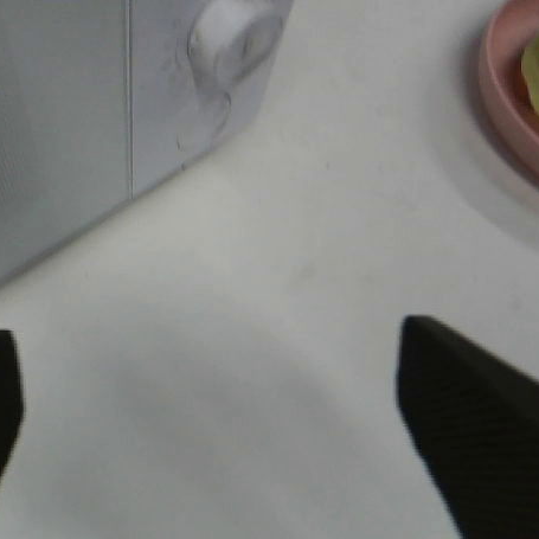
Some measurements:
[request] how far is the pink plate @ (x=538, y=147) off the gripper centerline, left or right, in inches? Roughly is fine. Don't use digits.
[reply] Right seven inches.
[request] Horizontal and vertical move so the jaws point at the microwave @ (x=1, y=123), in inches? Roughly is fine. Don't use digits.
[reply] Left three inches; up two inches.
[request] Let me know the depth of the pink plate. Give it in inches. Roughly is fine. Don't use digits.
[reply] Thirteen inches.
